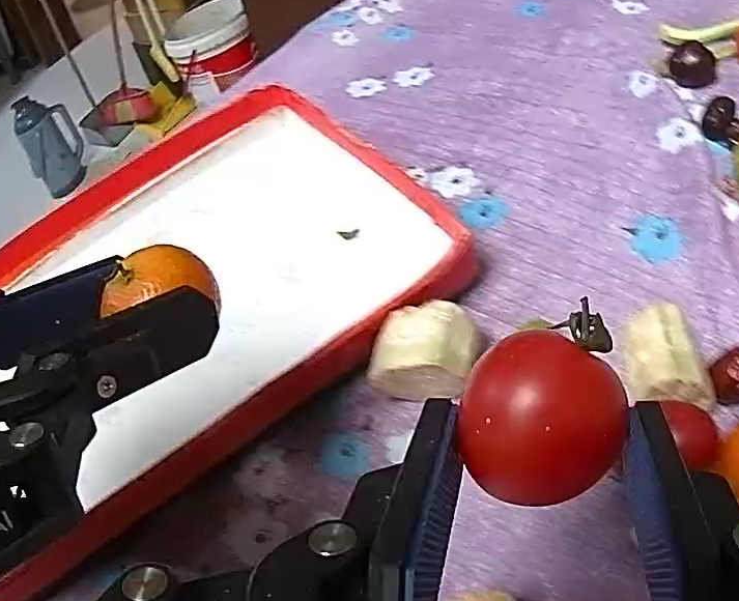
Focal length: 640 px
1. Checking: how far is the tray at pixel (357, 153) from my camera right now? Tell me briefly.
Depth: 32.2 centimeters.
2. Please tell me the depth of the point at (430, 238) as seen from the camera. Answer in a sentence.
It's about 28.6 centimeters away.
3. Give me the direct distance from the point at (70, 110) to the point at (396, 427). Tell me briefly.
282.6 centimeters or so.
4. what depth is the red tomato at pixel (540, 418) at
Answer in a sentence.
I'd say 10.3 centimeters.
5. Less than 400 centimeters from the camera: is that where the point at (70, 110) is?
Yep.
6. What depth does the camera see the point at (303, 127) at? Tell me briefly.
Maybe 37.4 centimeters.
